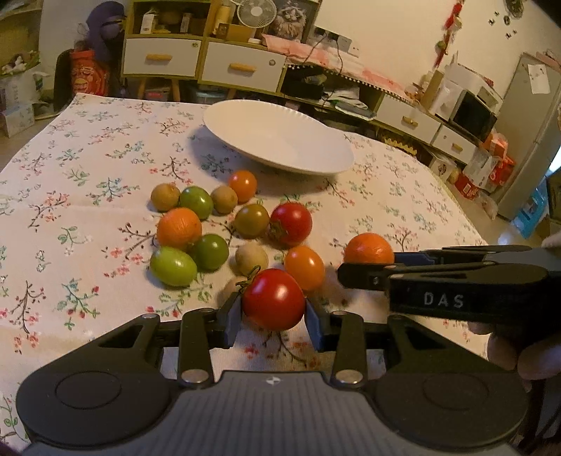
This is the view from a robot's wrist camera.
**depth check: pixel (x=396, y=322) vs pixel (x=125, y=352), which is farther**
pixel (x=396, y=322)

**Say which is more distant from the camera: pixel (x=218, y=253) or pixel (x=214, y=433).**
pixel (x=218, y=253)

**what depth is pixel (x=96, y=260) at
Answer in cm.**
17.3cm

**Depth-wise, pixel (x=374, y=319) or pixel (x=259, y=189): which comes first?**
pixel (x=374, y=319)

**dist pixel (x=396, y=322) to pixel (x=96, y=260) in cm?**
20.6cm

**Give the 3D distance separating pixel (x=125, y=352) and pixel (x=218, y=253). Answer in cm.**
13.3cm

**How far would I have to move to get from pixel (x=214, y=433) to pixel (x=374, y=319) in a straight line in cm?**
19.1cm

